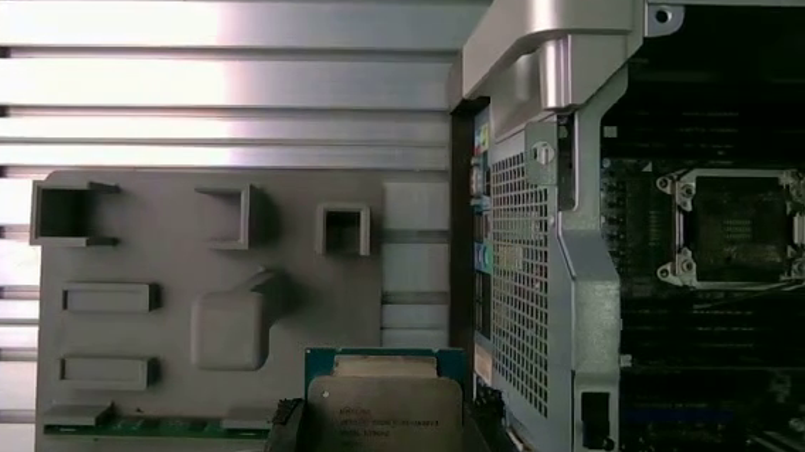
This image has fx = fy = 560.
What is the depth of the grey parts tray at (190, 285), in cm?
35.7
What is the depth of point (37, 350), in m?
0.361
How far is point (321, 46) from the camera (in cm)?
37.1
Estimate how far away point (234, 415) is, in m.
0.349
